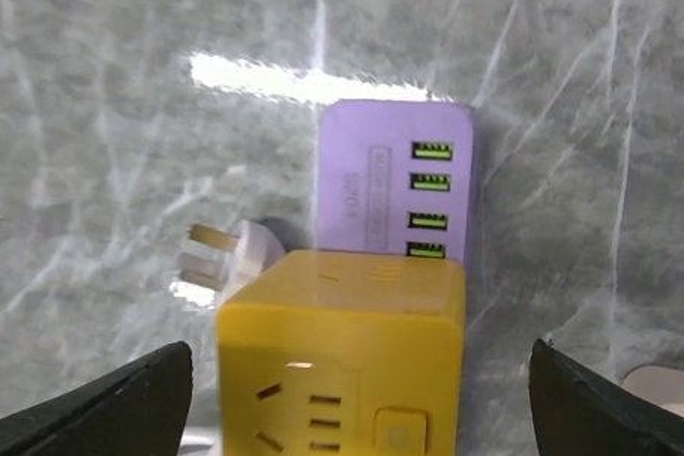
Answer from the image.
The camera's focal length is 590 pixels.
With a reach of 10 centimetres from the fingertips, would the gripper be able to touch the purple USB socket block seen at x=393, y=158 without moving the arm?
Answer:
yes
In this gripper-camera shot, is the yellow cube plug seen at x=341, y=345 positioned more than 3 centimetres from the fingertips, measured point to point?
Answer:
no
